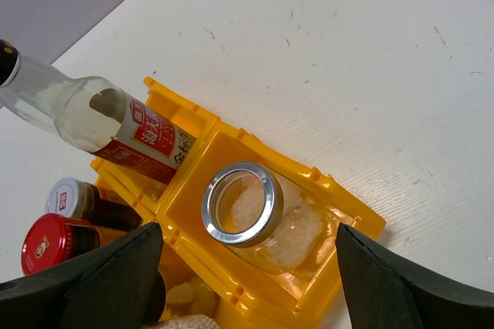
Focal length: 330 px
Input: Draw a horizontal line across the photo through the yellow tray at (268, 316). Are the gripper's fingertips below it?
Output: No.
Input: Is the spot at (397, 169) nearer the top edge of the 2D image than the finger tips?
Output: Yes.
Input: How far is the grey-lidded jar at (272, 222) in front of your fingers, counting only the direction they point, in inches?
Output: 2.2 inches.
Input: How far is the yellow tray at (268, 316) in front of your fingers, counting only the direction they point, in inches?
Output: 0.4 inches.
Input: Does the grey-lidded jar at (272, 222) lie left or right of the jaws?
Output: Right.
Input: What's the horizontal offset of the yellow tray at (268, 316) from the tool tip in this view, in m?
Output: Right 0.011 meters.
